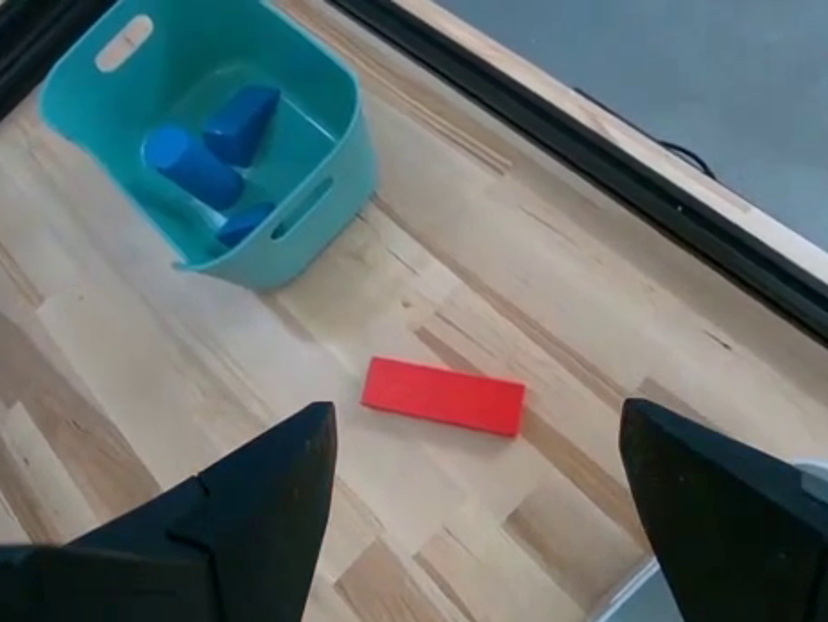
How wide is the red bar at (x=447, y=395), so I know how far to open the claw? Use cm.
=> To fit around the red bar at (x=447, y=395), the fingers should spread 3.0 cm.
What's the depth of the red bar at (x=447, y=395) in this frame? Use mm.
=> Looking through the camera, the red bar at (x=447, y=395) is about 326 mm away.
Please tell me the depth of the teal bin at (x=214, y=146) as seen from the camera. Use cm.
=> The estimated depth of the teal bin at (x=214, y=146) from the camera is 40.4 cm.
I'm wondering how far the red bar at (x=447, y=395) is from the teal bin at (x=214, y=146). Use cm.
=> The real-world distance between the teal bin at (x=214, y=146) and the red bar at (x=447, y=395) is approximately 24.2 cm.
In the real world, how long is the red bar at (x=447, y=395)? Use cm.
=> The maximum extent of the red bar at (x=447, y=395) is roughly 9.1 cm.
